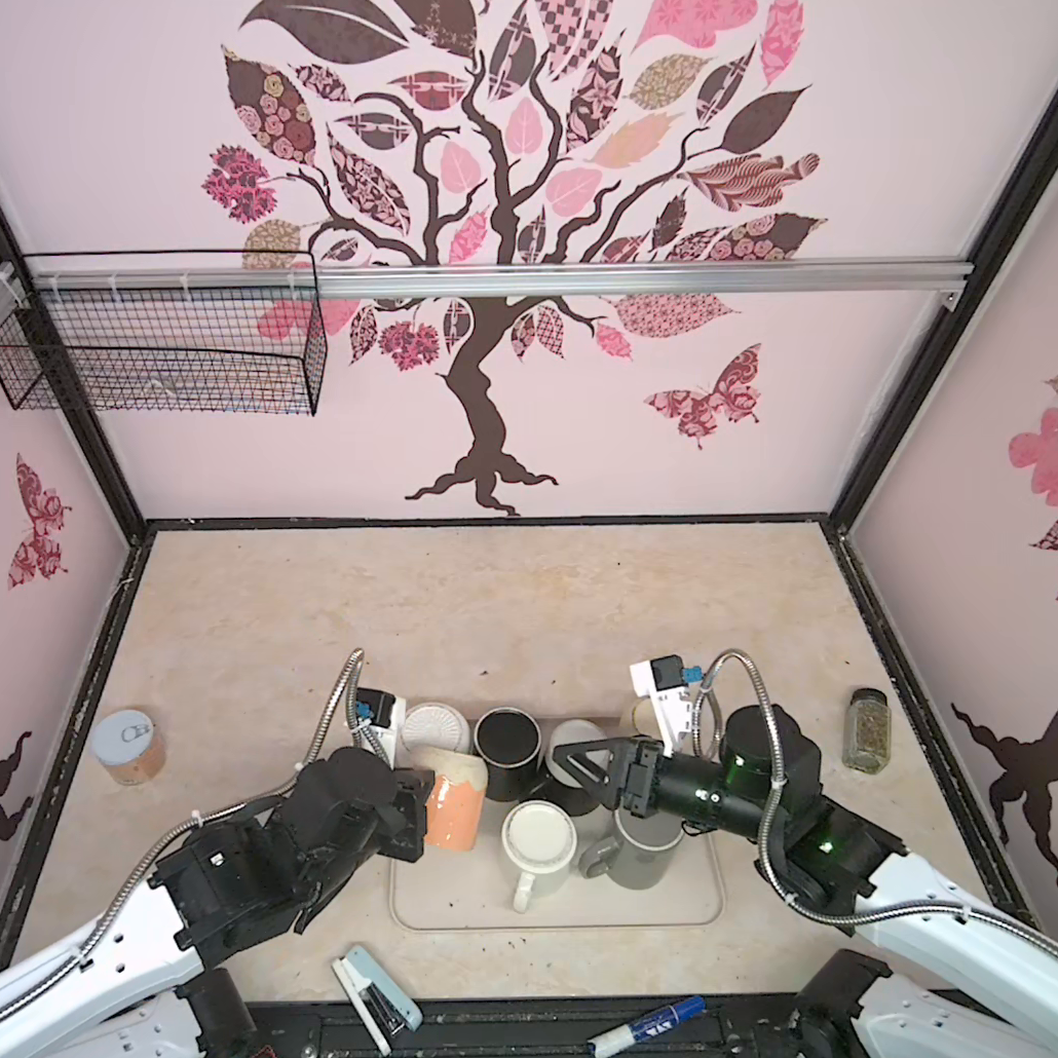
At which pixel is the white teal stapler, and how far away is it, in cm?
(385, 1014), 76.0 cm
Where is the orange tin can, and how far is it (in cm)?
(125, 743), 91.9 cm
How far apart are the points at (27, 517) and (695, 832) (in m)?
0.90
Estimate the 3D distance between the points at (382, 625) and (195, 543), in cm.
36.1
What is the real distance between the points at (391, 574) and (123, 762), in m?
0.47
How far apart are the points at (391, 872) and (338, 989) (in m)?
0.13
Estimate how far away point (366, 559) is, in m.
1.19
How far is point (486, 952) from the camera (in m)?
0.82
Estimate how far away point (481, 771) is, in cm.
78.5
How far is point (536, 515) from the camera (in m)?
1.25
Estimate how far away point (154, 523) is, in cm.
126.7
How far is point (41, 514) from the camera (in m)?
1.01
